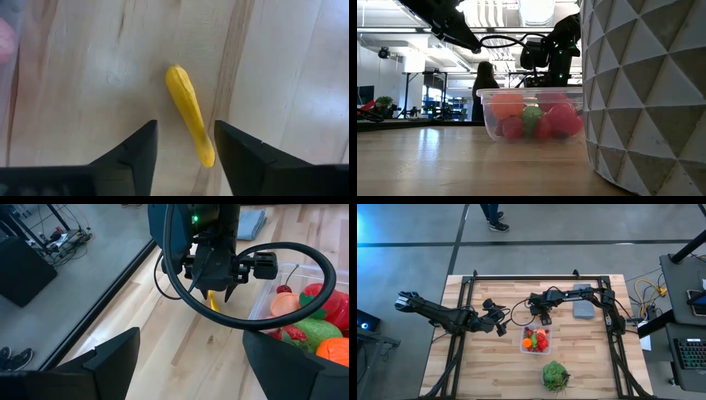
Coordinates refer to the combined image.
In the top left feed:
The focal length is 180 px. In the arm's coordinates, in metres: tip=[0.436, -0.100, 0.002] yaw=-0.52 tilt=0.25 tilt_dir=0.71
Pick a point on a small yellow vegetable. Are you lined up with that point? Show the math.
Small yellow vegetable: pixel (189, 113)
Where the gripper would land: (191, 127)
Gap right in the picture ≈ -0.001 m
Gap up in the picture ≈ 0.009 m
Picture right, in the arm's axes = (cos(yaw), sin(yaw)) = (cos(-0.52), sin(-0.52)) = (0.868, -0.497)
Picture up, in the arm's axes = (-sin(yaw), cos(yaw)) = (0.497, 0.868)
Move = gap right × picture right + gap up × picture up = -0.001 × (0.868, -0.497) + 0.009 × (0.497, 0.868) = (0.004, 0.008) m
Goal = tip + move = (0.436, -0.100) + (0.004, 0.008) = (0.440, -0.092) m
Length of the move = √(0.004² + 0.008²) = 0.009 m
Lined up (within 0.02 m)? 0.009 < 0.02, so yes
